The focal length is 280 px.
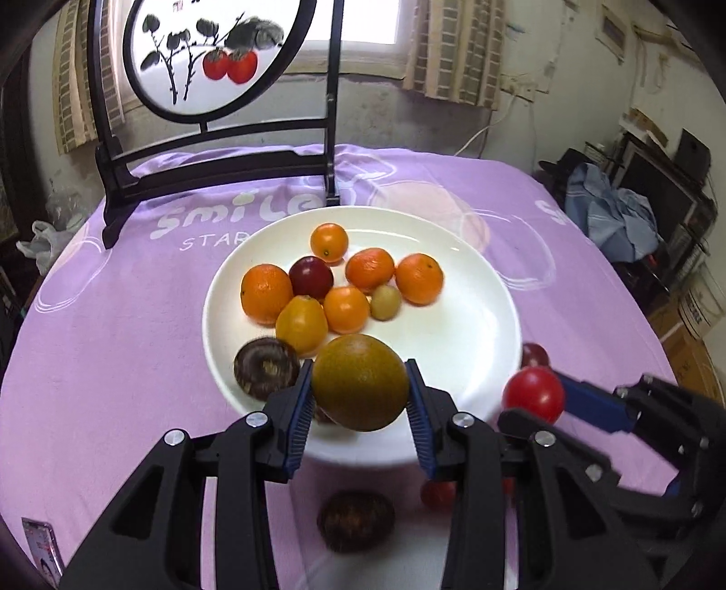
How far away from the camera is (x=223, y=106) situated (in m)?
0.249

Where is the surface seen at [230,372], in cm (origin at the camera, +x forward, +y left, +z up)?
(16.7, 8.5, -4.9)

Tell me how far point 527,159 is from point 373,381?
1336mm

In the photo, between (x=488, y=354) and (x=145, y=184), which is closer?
(x=488, y=354)

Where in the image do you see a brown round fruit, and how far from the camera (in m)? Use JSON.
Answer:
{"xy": [266, 368], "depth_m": 0.165}

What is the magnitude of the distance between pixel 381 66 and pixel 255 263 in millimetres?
871

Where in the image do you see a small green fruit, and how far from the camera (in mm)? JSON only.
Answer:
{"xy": [386, 302], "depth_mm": 219}

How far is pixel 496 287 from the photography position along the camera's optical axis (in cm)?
23.6

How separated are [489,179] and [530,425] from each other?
0.468m

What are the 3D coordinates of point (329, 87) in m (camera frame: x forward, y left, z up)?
(0.267, 0.036, 0.256)

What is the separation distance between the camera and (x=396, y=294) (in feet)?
0.724

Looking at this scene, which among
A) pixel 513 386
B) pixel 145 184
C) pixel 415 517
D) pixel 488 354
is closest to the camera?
pixel 513 386

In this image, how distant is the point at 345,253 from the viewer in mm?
278

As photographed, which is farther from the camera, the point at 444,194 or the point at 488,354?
the point at 444,194

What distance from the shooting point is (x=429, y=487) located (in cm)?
14.1

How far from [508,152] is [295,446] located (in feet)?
4.239

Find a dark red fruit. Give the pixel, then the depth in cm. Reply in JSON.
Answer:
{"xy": [311, 277], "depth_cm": 21.6}

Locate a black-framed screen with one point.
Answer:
[213, 59]

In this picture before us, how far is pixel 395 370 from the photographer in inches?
4.02

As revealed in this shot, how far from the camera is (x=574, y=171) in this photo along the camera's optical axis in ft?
2.418

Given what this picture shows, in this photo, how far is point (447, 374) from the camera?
0.666 ft

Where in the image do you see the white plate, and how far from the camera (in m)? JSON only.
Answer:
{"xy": [477, 327], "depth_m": 0.230}
